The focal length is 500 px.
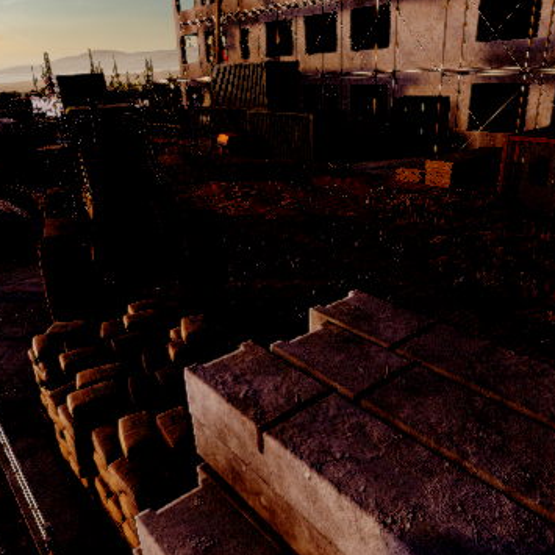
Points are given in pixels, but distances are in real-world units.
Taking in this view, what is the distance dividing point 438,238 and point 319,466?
13.3 m

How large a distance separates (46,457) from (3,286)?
740 centimetres

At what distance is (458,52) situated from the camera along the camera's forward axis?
24.5 metres

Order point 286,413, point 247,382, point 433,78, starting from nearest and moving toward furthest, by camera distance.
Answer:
1. point 286,413
2. point 247,382
3. point 433,78

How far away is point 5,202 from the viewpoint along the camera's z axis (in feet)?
69.4

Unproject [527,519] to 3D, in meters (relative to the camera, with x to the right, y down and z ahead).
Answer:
(1.10, 1.07, 2.19)

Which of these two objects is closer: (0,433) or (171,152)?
(0,433)

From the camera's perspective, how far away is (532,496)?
2305mm

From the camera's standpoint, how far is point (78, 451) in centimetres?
594

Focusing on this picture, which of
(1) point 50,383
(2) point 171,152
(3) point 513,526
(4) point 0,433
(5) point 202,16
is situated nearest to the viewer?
(3) point 513,526

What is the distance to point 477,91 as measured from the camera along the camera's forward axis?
25.7 meters

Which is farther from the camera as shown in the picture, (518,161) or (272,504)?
(518,161)

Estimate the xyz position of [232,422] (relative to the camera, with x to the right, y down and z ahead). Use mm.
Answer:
(-281, 903, 3079)

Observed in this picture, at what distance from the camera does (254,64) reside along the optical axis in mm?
28597

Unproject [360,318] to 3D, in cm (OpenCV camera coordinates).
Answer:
(66, 33, 401)

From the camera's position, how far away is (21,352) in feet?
31.9

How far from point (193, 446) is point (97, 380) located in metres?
1.81

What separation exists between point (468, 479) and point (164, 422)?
12.5ft

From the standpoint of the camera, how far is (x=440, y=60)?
25394 millimetres

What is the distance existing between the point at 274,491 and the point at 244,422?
0.44m

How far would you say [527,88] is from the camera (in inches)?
1130

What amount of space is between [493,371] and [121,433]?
155 inches

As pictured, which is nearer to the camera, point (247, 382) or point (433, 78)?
point (247, 382)
